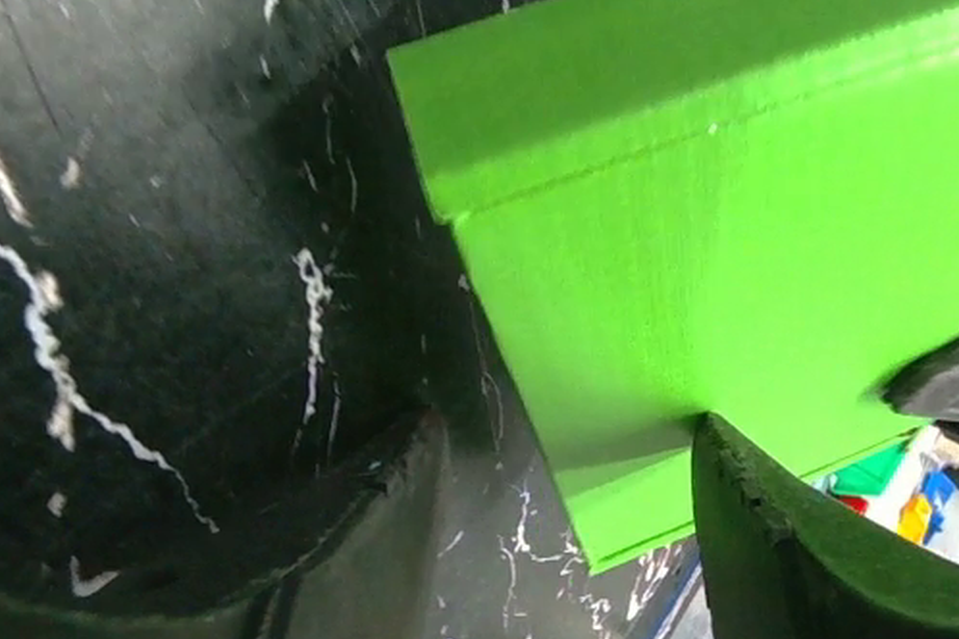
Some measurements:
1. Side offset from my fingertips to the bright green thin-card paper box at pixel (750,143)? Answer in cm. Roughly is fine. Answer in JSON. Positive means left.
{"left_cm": -2}
